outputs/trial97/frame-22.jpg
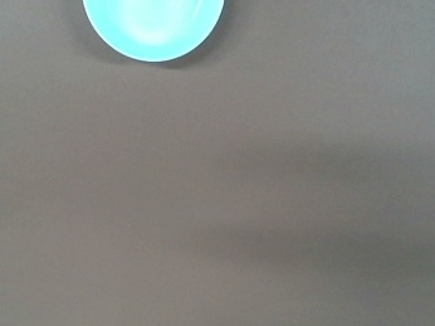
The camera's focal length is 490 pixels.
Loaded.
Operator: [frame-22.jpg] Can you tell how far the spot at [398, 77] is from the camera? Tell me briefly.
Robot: Maybe 48.3 cm.
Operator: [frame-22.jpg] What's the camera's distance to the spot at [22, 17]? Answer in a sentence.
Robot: The spot at [22, 17] sits about 44.0 cm away.
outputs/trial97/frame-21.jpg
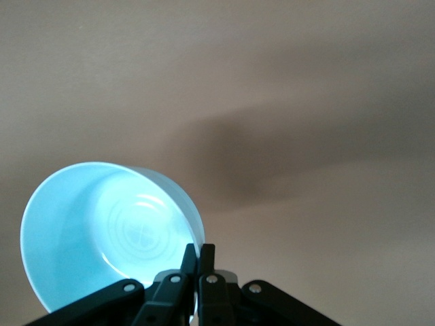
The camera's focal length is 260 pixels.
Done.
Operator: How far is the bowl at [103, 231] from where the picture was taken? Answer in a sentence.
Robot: The camera is 19.1 cm from the bowl at [103, 231].
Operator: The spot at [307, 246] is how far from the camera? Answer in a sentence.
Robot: Its depth is about 35.0 cm.
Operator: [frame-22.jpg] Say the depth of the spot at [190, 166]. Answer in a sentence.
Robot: It's roughly 48.3 cm from the lens.
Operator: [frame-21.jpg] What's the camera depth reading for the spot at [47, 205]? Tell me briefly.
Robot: Around 16.2 cm.
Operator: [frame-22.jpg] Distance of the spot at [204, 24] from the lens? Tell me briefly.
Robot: Close to 43.4 cm.
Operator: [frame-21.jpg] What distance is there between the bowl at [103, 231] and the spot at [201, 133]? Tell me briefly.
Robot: Just about 15.4 cm.
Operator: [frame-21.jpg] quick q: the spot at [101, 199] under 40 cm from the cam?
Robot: yes
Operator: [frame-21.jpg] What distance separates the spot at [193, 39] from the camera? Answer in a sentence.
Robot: It's about 26.6 cm away.
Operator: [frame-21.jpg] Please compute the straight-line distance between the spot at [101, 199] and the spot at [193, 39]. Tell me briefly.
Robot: Best guess: 18.1 cm.
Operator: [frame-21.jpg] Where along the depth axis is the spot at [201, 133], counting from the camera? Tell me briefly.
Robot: Roughly 30.2 cm.
